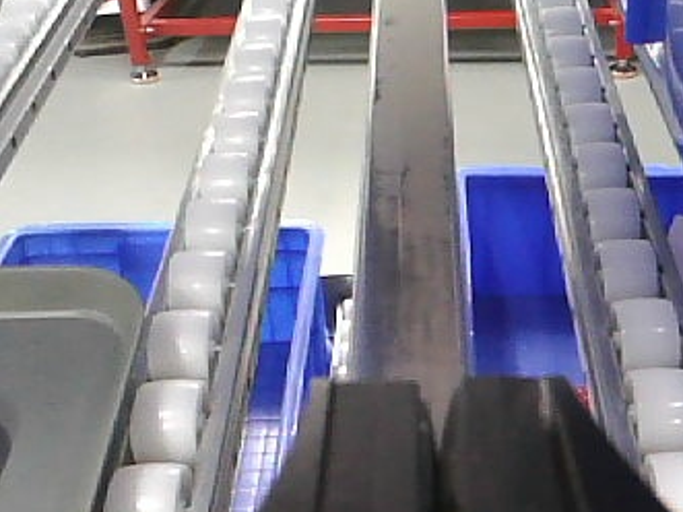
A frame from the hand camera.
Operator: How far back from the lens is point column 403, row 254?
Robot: 38.5 cm.
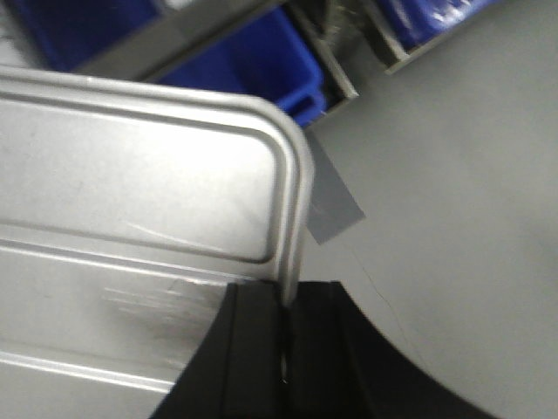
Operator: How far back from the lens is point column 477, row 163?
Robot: 105.4 cm.
